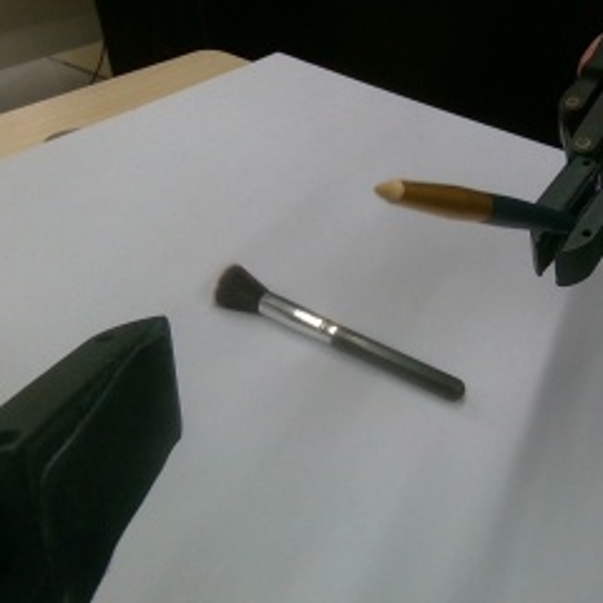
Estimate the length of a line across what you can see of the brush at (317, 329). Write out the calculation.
True span ≈ 14.2 cm
Endpoints: (219, 280), (455, 398)
Span in pixels = √((455 − 219)² + (398 − 280)²) = 264 px
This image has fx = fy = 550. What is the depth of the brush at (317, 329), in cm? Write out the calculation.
Distance = focal length × true span ÷ span in pixels = 550 × 14.2 ÷ 264 = 29.6 cm
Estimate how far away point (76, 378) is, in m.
0.069
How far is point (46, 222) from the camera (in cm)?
34.3
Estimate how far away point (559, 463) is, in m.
0.260
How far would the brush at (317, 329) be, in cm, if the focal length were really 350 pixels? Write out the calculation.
Distance = focal length × true span ÷ span in pixels = 350 × 14.2 ÷ 264 = 18.8 cm
